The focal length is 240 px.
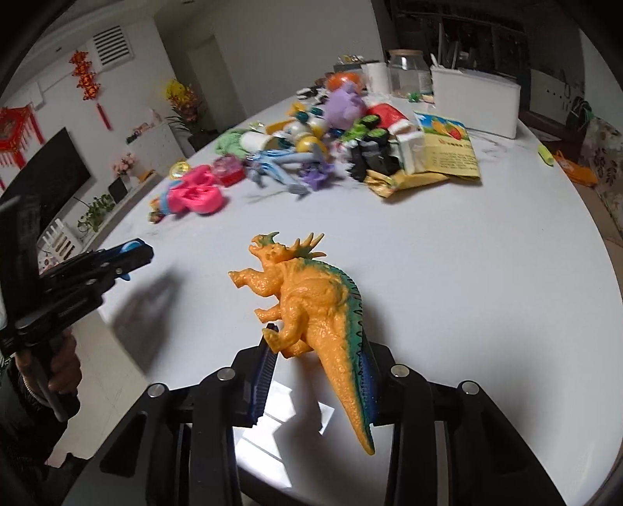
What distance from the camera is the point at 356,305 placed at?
0.10 m

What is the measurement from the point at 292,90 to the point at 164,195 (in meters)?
3.53

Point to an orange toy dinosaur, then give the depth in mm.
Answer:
[312,304], 94 mm

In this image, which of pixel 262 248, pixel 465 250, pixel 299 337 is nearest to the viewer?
pixel 299 337

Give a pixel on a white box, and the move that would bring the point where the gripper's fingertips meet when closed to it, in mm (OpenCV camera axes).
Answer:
(475,101), offset (262, -310, 117)

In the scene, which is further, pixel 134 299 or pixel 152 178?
pixel 152 178

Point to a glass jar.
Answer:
(407, 74)

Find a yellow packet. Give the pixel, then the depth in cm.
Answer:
(448,150), 18.2 cm

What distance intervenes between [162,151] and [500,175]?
9.749 feet

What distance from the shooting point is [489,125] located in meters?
0.26

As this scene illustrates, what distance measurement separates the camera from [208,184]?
299mm

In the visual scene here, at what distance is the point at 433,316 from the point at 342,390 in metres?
0.08

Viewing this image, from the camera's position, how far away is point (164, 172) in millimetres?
2190

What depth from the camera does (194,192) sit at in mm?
282

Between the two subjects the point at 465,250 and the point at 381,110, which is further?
the point at 381,110

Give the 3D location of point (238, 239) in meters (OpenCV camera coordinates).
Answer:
(-0.071, -0.029, 0.219)

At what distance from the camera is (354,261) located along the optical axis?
0.17 m

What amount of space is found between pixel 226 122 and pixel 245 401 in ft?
15.23

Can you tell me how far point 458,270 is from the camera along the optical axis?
0.14 meters

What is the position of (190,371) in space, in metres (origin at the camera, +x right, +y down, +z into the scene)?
(-0.086, 0.071, 0.141)

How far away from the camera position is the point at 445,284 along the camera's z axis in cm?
14.0
